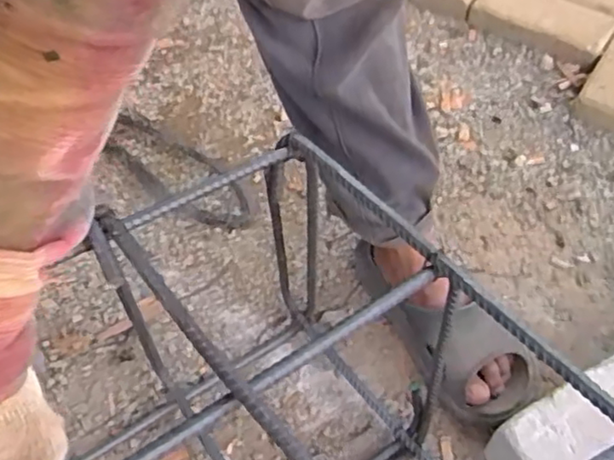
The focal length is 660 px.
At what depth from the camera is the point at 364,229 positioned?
656 millimetres

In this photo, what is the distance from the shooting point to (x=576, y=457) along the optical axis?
495 mm

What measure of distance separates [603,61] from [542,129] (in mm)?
139

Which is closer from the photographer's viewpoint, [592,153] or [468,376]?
[468,376]

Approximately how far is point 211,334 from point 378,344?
0.179 meters

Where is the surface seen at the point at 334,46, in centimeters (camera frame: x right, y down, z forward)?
(2.4, -14.1, 53.4)

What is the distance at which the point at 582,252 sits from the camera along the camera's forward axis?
2.425 feet

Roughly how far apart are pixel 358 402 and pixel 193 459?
0.546 feet

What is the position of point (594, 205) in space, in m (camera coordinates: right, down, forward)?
(0.357, -0.029, 0.796)

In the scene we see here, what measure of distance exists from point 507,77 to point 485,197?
234 mm

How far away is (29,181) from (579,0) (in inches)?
37.56

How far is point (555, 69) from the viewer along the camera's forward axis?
0.943m

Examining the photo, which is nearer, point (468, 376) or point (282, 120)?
point (468, 376)

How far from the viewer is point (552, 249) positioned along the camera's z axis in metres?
0.745

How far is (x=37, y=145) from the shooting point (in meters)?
0.259

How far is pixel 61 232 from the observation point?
30.1 cm

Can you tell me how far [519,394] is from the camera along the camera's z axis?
1.985ft

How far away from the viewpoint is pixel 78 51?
24.6cm

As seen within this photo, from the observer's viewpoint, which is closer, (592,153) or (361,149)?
(361,149)

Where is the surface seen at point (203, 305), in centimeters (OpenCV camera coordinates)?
(-11.3, 8.7, 73.8)

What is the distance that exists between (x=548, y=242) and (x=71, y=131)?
24.36 inches
